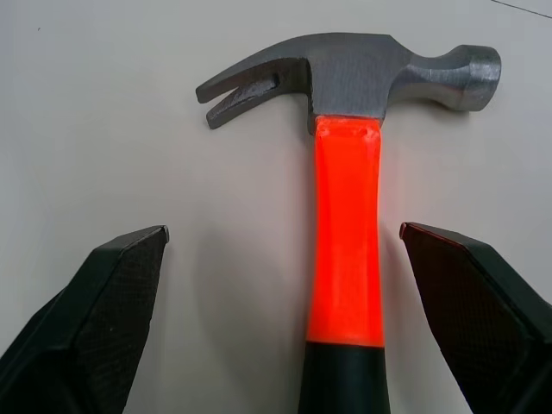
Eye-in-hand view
(1) Point [187, 112] closer than 3.3in to the lens?
Solution: No.
(2) The orange-handled hammer at [347, 241] closer than 2in to the lens?
Solution: No.
(3) Point [365, 196] closer than 3in to the lens?
Solution: No.
(4) Point [271, 56] closer than 2in to the lens?
Solution: No.
